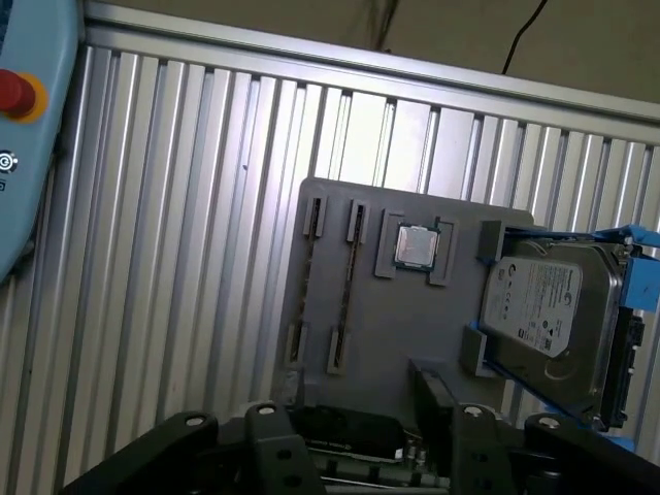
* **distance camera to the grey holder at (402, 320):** 35.3cm
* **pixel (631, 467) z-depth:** 8.4cm
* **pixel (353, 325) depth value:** 35.2cm
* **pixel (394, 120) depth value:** 35.3cm
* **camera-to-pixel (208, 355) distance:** 35.6cm
